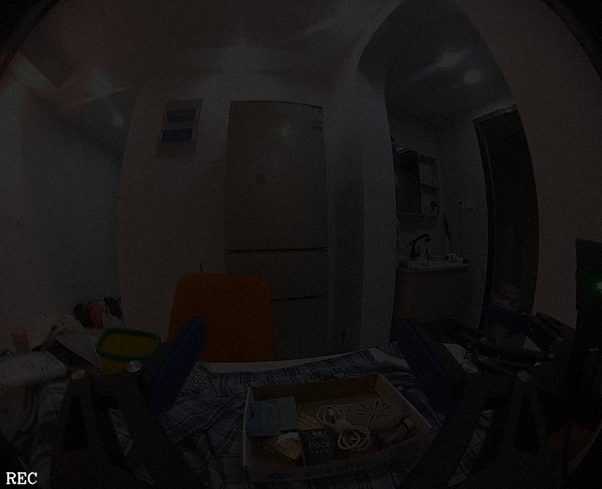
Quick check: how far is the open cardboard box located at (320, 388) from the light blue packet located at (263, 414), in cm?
They're about 14.2cm apart.
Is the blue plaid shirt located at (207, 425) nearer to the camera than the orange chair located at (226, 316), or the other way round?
That would be the blue plaid shirt.
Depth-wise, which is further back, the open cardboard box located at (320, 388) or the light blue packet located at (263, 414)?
Farther: the open cardboard box
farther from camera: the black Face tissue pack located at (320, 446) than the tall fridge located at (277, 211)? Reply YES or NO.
NO
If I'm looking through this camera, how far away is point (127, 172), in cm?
Estimated at 131.9cm.
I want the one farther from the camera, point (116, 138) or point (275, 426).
Point (116, 138) is more distant.
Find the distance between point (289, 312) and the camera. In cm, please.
Around 114.3cm.
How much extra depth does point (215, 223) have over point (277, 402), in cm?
About 119.3cm further away.
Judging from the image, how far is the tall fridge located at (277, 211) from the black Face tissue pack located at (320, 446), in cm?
Best guess: 100.6cm.
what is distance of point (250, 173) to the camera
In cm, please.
It's 106.5cm away.
